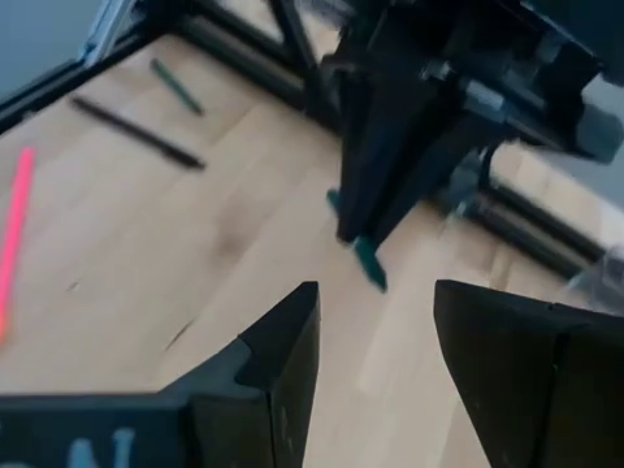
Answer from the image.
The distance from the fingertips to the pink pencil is 32.7 cm.
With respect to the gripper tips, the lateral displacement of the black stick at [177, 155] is 17.6 cm to the left.
